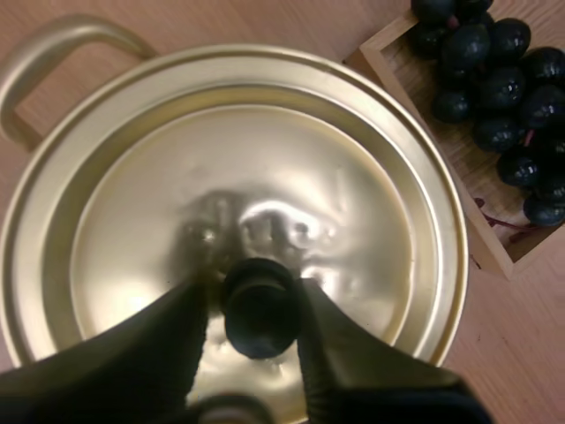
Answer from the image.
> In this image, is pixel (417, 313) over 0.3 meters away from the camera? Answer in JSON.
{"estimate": false}
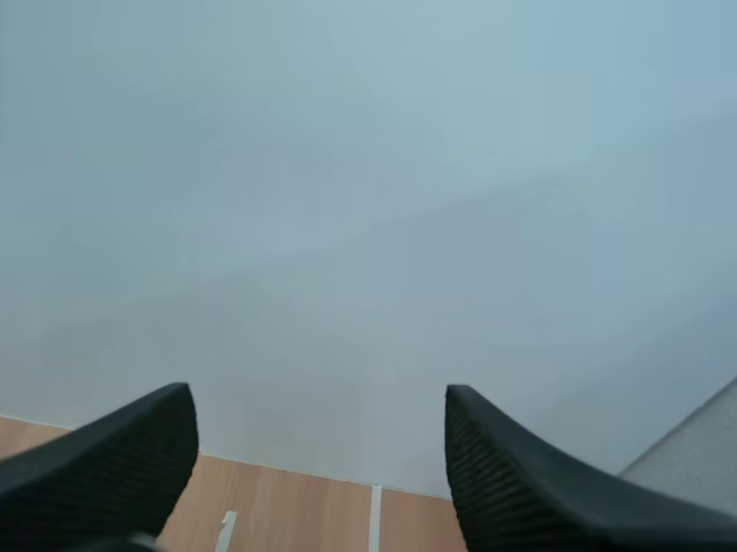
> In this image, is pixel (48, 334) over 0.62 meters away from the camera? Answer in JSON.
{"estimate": false}
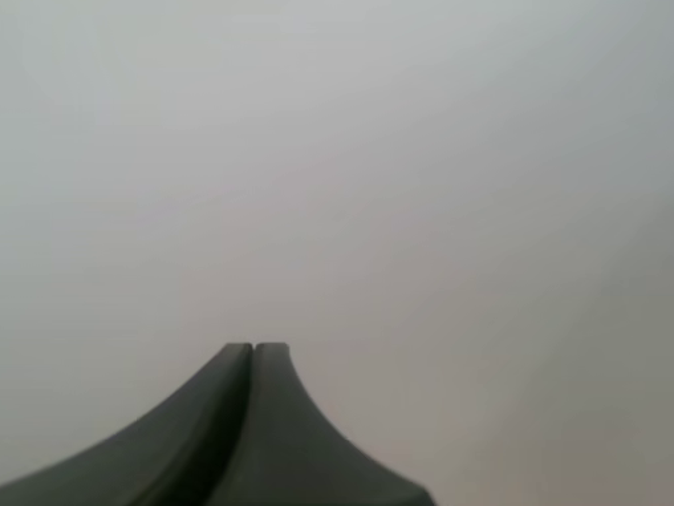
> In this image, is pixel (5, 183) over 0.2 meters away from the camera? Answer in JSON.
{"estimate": true}
